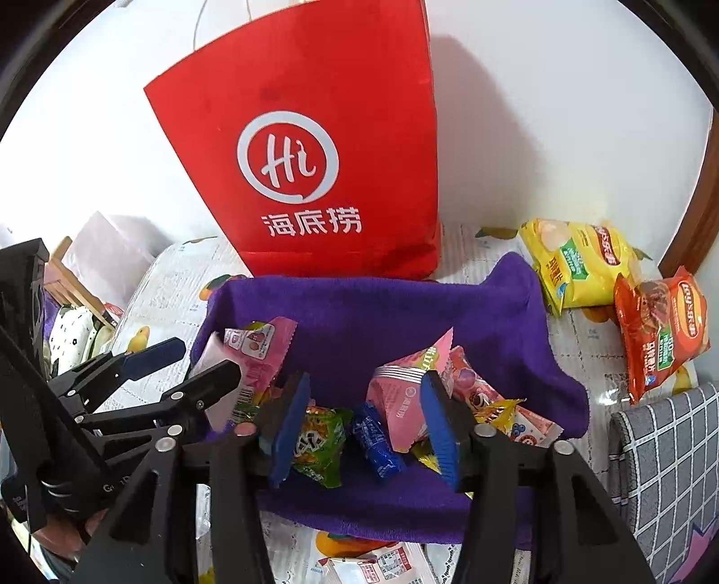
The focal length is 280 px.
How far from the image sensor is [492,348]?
228 millimetres

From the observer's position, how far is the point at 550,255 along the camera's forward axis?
9.14 inches

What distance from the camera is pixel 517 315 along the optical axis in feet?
0.732

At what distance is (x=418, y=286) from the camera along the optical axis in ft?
0.809

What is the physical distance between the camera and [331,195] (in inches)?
8.22

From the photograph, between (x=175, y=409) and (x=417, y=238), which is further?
(x=417, y=238)

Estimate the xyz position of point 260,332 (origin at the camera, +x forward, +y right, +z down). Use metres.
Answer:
(0.197, -0.079, 0.020)

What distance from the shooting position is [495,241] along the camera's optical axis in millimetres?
316

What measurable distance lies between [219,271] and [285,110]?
28.4 centimetres

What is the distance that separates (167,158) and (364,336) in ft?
1.309

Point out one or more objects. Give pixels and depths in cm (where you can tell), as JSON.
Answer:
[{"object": "grey checked cushion", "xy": [665, 458]}, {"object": "pink packet", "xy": [400, 395], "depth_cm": 15.5}, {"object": "blue candy", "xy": [378, 440], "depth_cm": 15.7}, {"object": "green packet", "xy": [319, 440], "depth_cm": 15.4}, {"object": "red paper bag", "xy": [310, 157], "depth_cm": 18.0}, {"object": "purple cloth-lined bin", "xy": [387, 310], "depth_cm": 26.0}]

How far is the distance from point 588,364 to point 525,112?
272mm

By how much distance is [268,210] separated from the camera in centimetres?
23.0

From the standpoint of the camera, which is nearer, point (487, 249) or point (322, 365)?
point (322, 365)

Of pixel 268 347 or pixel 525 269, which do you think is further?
pixel 525 269

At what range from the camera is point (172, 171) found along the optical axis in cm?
31.9

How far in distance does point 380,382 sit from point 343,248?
0.456 feet

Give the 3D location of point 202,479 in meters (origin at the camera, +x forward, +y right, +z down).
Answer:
(0.063, -0.051, 0.055)
